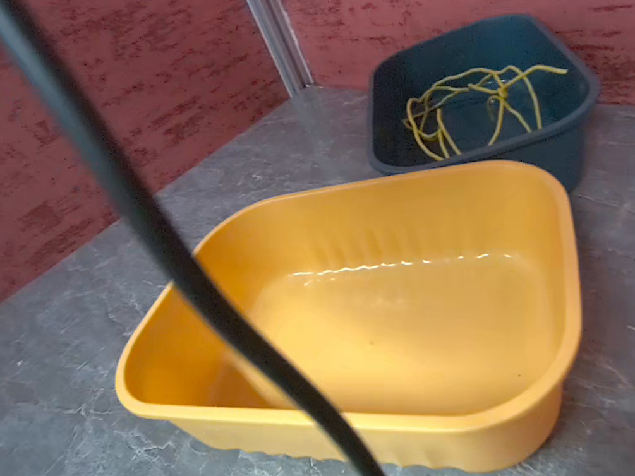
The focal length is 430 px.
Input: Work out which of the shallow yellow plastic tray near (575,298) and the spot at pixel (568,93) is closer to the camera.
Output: the shallow yellow plastic tray near (575,298)
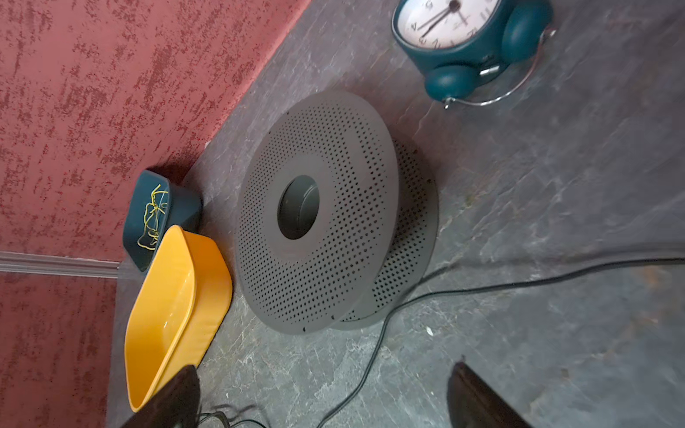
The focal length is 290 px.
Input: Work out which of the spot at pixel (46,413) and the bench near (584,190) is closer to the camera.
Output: the bench near (584,190)
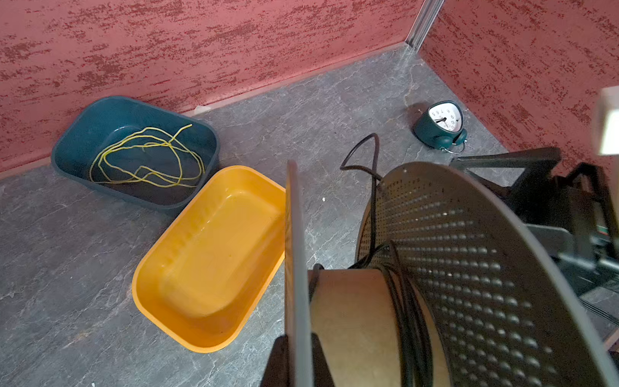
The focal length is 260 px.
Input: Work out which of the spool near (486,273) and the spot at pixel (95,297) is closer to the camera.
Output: the spool near (486,273)
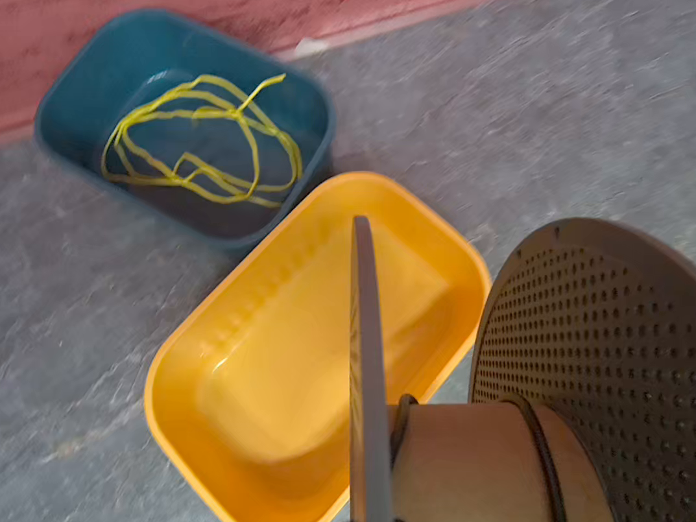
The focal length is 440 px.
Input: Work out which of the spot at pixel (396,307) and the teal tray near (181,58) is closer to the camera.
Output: the spot at pixel (396,307)
